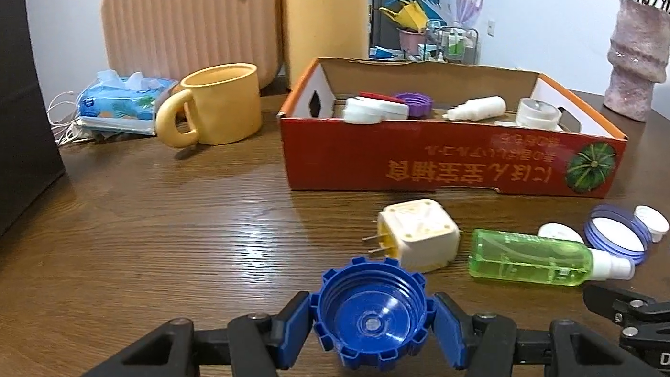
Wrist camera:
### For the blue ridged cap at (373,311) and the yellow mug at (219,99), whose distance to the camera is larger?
The yellow mug

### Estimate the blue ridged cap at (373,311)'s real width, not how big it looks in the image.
4.8 cm

